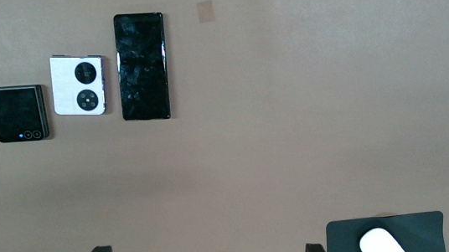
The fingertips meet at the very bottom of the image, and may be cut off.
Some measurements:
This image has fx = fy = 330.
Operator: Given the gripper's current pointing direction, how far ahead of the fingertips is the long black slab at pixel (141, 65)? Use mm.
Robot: approx. 331 mm
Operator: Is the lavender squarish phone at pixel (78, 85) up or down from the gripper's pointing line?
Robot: up
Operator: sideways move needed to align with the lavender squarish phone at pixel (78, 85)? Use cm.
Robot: 21.6 cm left
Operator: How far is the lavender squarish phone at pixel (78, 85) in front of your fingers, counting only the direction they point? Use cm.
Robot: approx. 32.3 cm
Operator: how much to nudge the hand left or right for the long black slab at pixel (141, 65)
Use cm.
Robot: 12.5 cm left
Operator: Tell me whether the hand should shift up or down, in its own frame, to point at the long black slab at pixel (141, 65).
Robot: up
